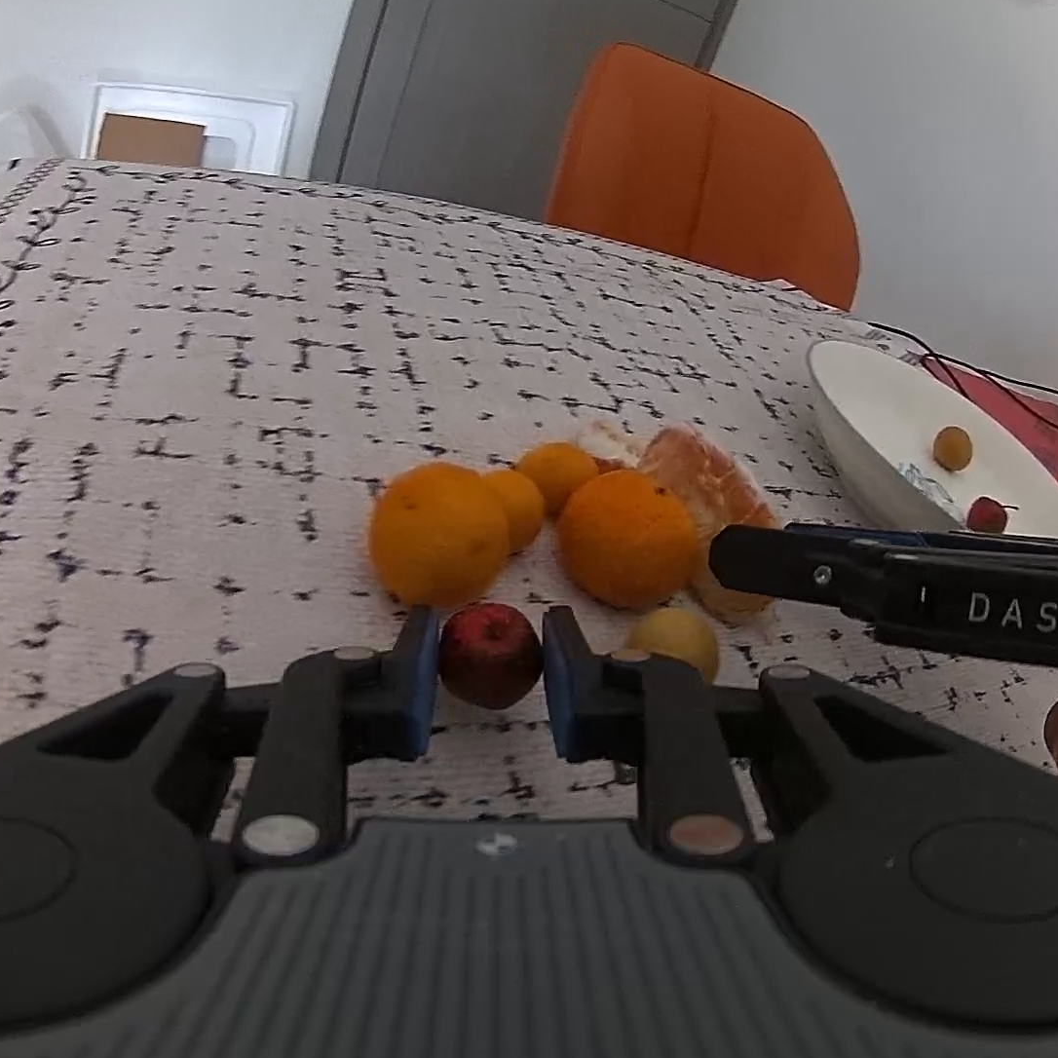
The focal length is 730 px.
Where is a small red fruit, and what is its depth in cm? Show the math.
Position in the image: (490, 655)
Edges: (484, 709), (496, 603)
Size in the image = sqrt((496 - 484)^2 + (709 - 603)^2) = 107 px
Real size ≈ 2.1 cm
Distance from the camera = focal length * real size / size in the image = 730 * 2.1 / 107 = 14.3 cm
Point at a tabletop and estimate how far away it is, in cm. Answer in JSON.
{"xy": [162, 387], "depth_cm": 22.7}
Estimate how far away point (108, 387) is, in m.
0.218
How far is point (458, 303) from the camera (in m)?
0.347
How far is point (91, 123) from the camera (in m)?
1.312
